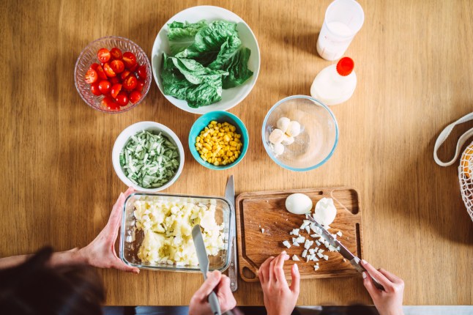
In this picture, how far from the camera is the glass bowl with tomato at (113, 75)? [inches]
That's 34.8 inches.

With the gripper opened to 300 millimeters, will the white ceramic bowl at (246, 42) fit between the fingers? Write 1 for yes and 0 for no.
1

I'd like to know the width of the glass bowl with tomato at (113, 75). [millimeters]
Around 155 millimeters, I'd say.

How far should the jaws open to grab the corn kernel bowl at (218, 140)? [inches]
Somewhere near 4.6 inches.

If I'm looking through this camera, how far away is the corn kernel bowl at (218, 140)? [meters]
The depth is 0.884 meters.

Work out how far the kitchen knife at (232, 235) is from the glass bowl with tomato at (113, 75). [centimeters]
About 39.6 centimeters.

